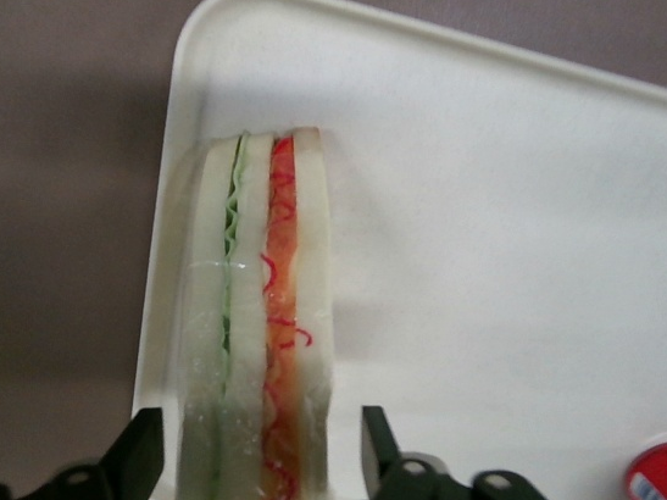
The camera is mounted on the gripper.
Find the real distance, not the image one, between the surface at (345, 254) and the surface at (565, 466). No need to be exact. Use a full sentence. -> The real-world distance between the surface at (345, 254) and the surface at (565, 466) is approximately 18 cm.
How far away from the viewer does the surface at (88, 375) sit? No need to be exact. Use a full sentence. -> Along the camera's viewing axis, the surface at (88, 375) is 24 cm out.
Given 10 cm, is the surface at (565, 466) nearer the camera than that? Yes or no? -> no
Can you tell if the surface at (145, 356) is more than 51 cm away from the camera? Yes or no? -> no
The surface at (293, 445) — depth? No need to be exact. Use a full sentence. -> The camera sees the surface at (293, 445) at a depth of 14 cm.
